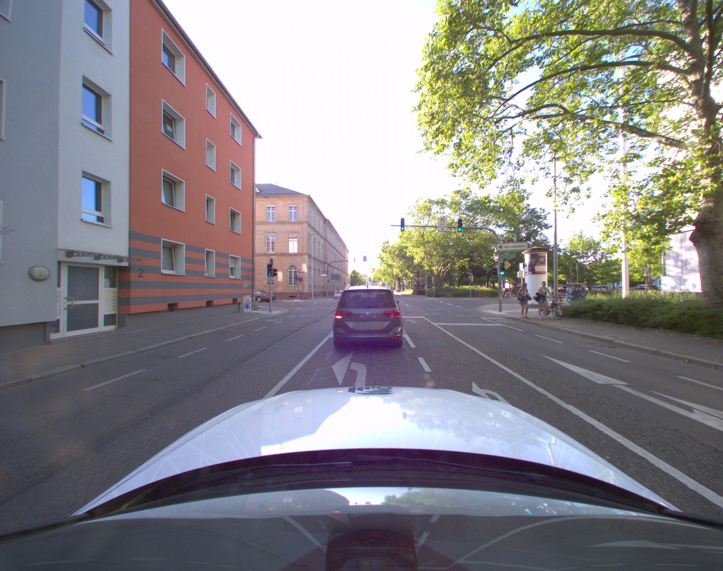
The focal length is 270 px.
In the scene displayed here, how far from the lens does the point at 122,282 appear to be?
9.27 m

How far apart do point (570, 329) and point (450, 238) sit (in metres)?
27.9

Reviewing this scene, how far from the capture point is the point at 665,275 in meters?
20.4

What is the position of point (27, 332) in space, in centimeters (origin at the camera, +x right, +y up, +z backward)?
(-834, -118, -665)

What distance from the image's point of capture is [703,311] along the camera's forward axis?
7469mm

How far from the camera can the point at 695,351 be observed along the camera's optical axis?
20.7 ft

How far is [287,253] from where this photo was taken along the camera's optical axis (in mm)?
35554

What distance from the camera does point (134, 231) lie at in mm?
9436

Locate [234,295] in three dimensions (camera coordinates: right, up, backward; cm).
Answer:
(-786, -68, -1604)

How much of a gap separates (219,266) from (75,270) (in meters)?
6.61

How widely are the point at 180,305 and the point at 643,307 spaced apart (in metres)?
17.9

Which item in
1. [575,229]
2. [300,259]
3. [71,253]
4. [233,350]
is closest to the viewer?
[233,350]

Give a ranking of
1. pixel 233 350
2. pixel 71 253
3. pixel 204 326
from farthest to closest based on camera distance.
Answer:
1. pixel 204 326
2. pixel 71 253
3. pixel 233 350

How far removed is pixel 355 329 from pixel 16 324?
7886 millimetres

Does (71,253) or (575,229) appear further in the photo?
(575,229)

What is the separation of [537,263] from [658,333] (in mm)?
10911

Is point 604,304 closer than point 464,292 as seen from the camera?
Yes

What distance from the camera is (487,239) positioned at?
36729mm

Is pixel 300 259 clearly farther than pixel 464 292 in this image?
No

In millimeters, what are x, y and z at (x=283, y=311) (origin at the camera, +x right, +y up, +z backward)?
(-5727, -1873, -18643)

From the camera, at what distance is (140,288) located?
9.65 metres

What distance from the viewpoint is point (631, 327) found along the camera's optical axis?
31.1 ft

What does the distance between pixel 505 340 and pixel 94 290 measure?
12772 millimetres
